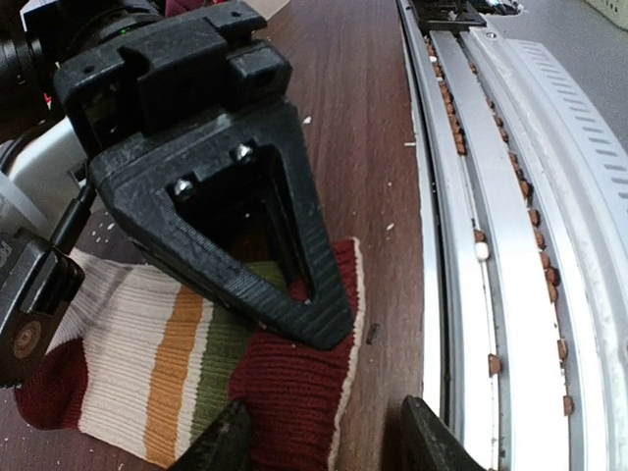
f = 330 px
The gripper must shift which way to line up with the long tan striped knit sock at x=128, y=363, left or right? Left
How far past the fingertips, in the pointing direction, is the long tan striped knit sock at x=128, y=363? 2.3 centimetres
